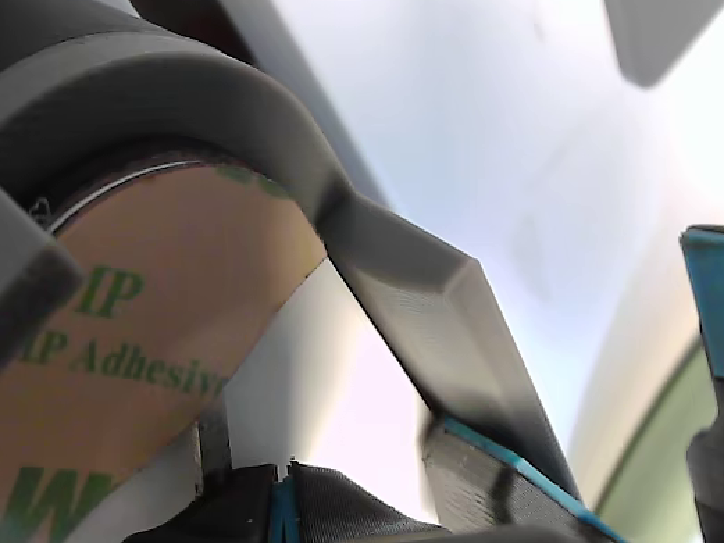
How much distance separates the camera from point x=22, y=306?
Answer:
0.07 metres from the camera.
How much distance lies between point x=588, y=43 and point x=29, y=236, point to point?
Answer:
That's roughly 0.27 metres.
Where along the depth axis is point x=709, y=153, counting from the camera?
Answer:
The camera is 0.41 metres from point x=709, y=153.
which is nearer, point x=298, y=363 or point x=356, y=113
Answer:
point x=298, y=363
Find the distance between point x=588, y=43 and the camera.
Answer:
I'd estimate 0.31 metres.
